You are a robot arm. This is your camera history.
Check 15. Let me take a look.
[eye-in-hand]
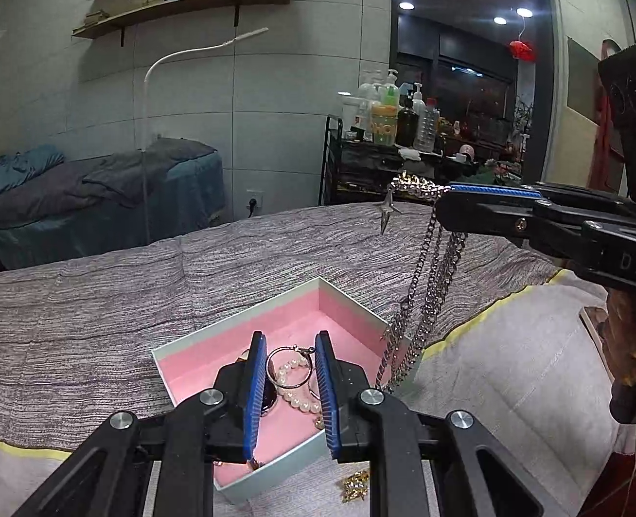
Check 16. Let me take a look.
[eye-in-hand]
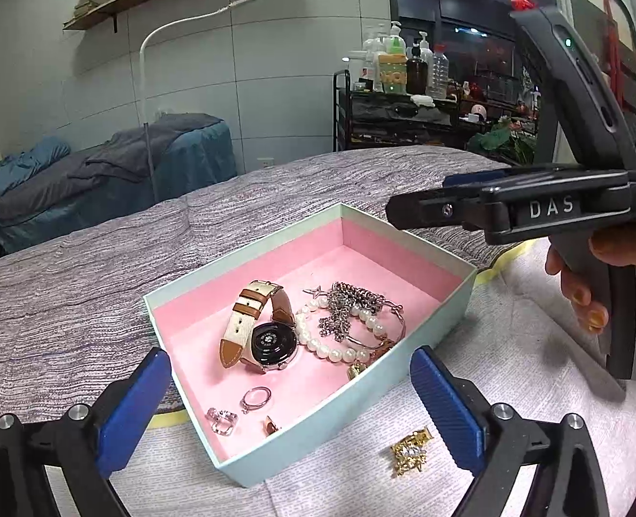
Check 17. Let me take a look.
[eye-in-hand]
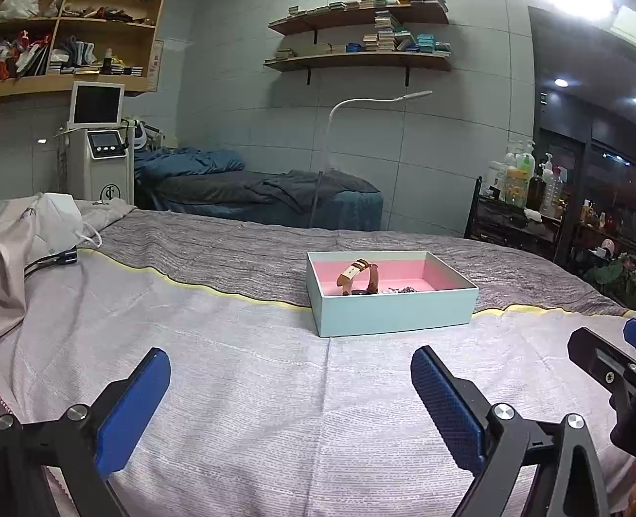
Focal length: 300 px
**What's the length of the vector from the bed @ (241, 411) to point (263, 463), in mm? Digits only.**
50

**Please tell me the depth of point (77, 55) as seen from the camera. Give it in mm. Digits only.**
1002

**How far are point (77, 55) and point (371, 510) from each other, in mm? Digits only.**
2132

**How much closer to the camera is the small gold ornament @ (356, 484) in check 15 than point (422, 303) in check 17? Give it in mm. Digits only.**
144

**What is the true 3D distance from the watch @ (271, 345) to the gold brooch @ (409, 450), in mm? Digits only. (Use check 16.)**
118

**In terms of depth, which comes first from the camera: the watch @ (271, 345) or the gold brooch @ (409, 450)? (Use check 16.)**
gold brooch

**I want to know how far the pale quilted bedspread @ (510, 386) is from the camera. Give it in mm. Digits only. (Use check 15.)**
243

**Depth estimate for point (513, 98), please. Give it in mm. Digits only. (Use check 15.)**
3657

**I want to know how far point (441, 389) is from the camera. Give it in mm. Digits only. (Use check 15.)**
253

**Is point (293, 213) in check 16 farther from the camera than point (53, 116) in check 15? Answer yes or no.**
no

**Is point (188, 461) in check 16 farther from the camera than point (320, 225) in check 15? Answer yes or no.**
no

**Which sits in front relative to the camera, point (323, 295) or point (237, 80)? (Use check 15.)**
point (323, 295)

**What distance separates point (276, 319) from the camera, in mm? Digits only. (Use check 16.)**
225

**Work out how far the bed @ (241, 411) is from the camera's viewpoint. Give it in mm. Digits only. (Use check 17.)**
201

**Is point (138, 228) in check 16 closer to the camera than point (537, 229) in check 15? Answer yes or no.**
no

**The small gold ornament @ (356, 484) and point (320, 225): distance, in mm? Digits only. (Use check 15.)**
443

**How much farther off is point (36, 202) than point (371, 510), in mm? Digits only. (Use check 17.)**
163

